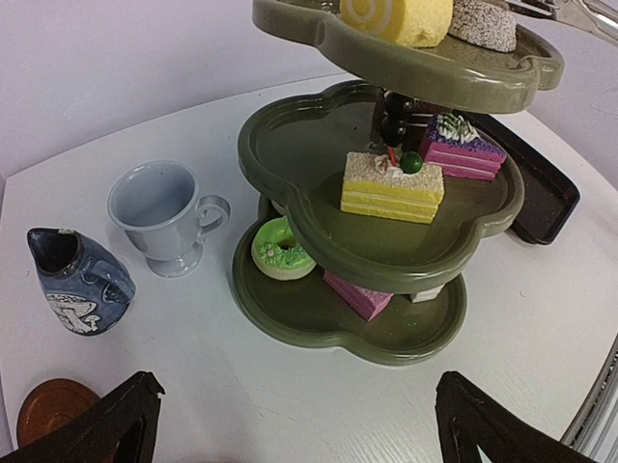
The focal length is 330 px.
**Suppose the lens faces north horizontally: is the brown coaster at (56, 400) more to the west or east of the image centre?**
West

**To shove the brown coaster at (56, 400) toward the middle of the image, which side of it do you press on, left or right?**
Left

